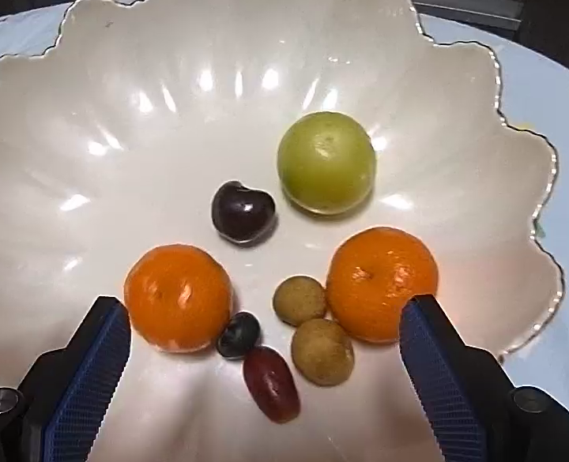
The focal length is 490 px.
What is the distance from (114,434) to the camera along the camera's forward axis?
180 mm

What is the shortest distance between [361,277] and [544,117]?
0.595ft

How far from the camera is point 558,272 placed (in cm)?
15.7

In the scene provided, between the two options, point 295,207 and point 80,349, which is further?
point 295,207

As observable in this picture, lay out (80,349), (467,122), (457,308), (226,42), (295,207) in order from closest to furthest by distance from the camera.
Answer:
(80,349)
(457,308)
(467,122)
(295,207)
(226,42)

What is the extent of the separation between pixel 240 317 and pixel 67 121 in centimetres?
15.0

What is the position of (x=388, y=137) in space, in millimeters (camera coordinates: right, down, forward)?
(56, -49, 254)

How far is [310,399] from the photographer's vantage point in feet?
0.65

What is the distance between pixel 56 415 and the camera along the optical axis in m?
0.07

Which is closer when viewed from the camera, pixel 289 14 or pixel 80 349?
pixel 80 349

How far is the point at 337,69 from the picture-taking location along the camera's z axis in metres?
0.26

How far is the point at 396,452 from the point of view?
149 millimetres

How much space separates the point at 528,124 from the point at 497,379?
0.24 m

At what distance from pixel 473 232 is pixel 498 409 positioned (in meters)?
0.14

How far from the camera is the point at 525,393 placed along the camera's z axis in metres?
0.08

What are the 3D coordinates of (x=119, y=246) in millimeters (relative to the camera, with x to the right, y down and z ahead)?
(-84, 9, 239)

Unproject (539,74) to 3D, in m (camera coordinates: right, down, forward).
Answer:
(0.176, -0.102, 0.289)

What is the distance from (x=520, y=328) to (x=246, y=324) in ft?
0.35

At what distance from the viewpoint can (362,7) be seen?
0.807 feet

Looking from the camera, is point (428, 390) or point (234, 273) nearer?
point (428, 390)

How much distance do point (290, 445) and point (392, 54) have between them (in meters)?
0.20

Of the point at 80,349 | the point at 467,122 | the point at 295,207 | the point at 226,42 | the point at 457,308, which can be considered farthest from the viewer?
the point at 226,42

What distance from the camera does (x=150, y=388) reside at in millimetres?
202
